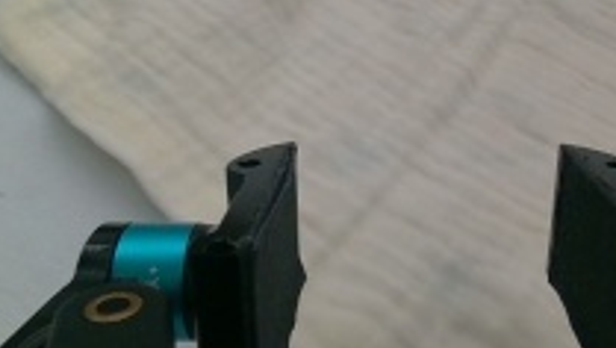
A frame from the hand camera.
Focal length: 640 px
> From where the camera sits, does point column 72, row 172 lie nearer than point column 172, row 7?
Yes
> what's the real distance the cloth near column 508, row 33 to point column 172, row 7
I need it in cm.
The distance separating the cloth near column 508, row 33 and point column 172, row 7 is roughly 12.3 centimeters.
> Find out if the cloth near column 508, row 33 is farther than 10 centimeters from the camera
Yes
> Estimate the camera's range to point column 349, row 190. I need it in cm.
In camera coordinates, point column 349, row 190 has a depth of 18.5 centimeters.
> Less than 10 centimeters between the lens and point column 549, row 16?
No
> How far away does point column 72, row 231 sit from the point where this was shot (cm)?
As far as I can tell, point column 72, row 231 is 18.0 centimeters from the camera.
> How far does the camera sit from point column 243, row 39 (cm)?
The camera is separated from point column 243, row 39 by 22.6 centimeters.
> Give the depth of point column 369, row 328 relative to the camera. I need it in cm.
The distance from the camera to point column 369, row 328 is 15.9 centimeters.
